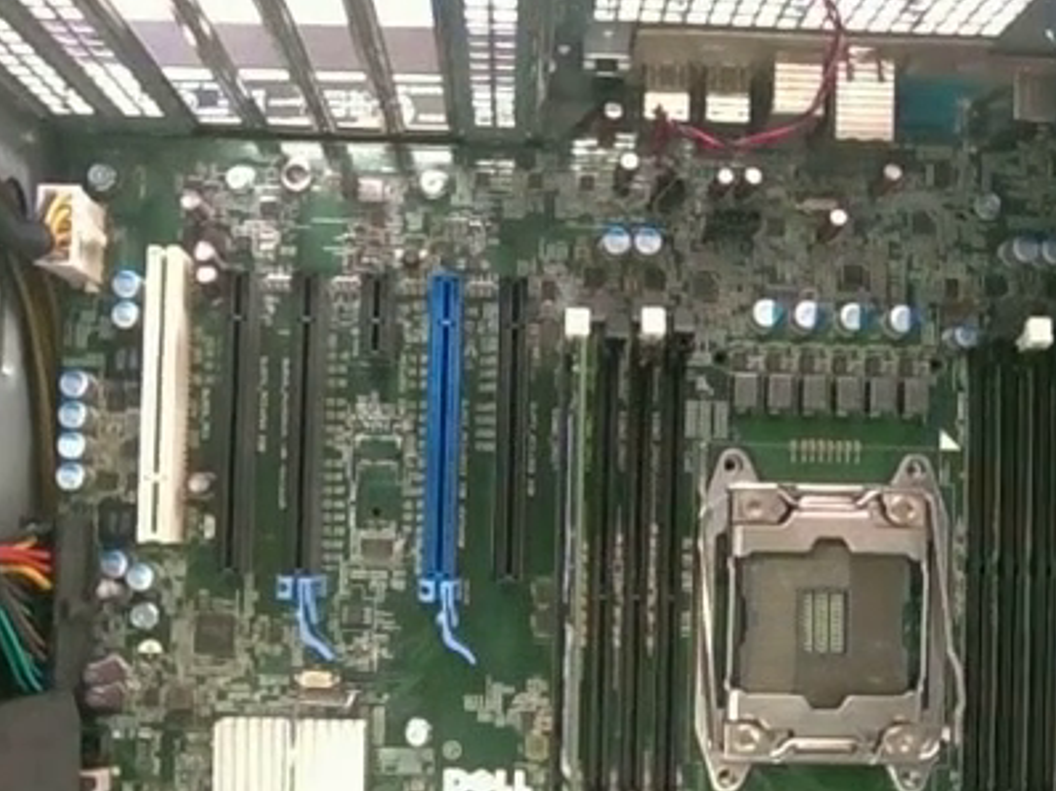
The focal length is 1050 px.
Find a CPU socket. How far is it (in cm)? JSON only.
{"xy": [831, 664], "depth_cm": 31.4}
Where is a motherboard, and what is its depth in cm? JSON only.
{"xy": [606, 503], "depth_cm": 31.5}
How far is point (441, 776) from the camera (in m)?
0.313
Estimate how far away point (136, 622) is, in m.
0.311
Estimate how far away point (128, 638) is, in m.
0.312
